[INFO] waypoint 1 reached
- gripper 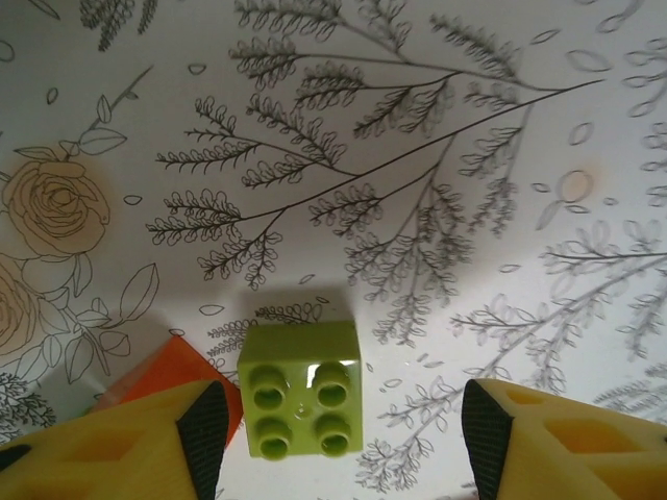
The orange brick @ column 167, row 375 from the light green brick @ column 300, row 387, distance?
approx. 3.8 cm
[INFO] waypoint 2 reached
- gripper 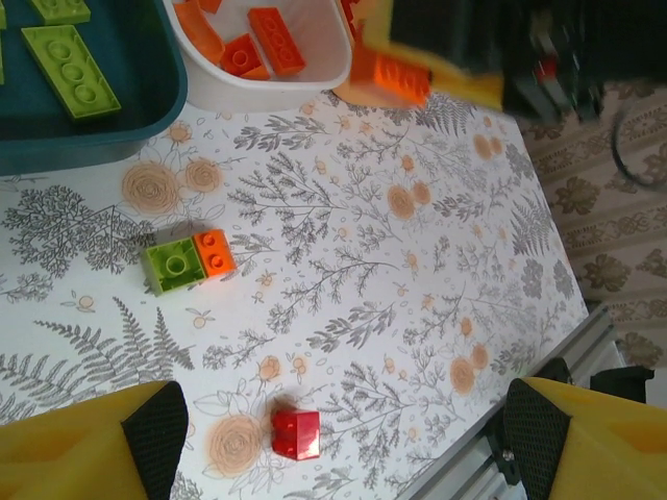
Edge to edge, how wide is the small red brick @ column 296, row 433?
approx. 3.5 cm
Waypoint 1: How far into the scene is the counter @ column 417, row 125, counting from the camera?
approx. 10.3 cm
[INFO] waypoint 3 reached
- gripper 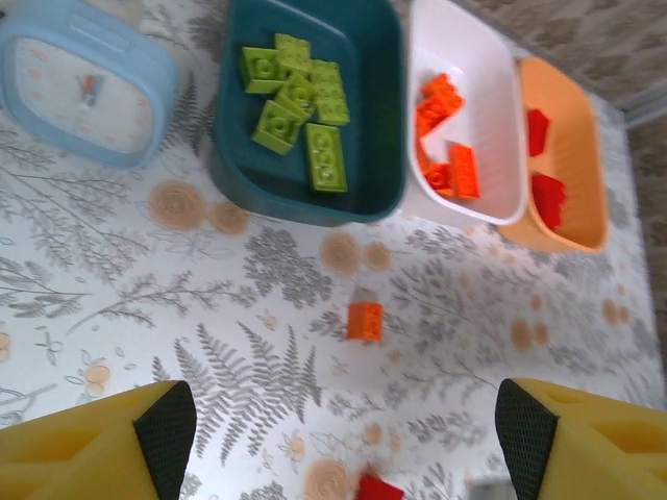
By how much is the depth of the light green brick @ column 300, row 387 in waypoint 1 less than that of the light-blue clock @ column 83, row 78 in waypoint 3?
12.2 cm
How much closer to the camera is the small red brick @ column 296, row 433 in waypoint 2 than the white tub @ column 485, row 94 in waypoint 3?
21.4 cm
